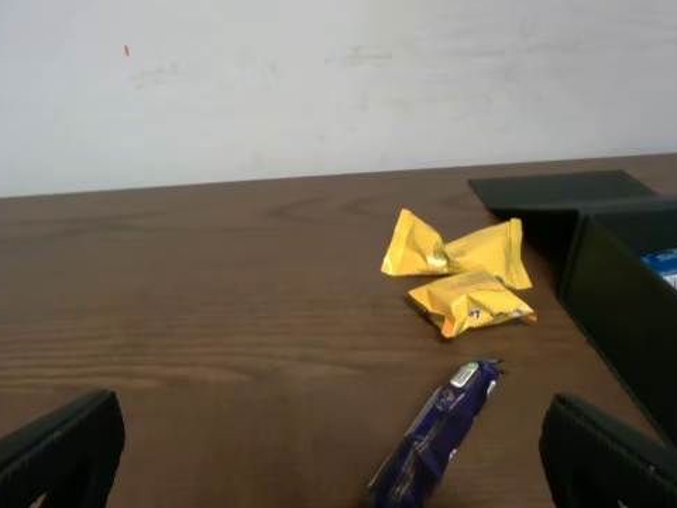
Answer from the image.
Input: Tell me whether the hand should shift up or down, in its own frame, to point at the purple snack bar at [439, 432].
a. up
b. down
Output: b
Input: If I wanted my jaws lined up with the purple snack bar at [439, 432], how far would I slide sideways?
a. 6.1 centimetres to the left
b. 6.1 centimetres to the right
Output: b
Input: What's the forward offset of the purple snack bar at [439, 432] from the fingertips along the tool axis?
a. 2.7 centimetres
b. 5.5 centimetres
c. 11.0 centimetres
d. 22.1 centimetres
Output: c
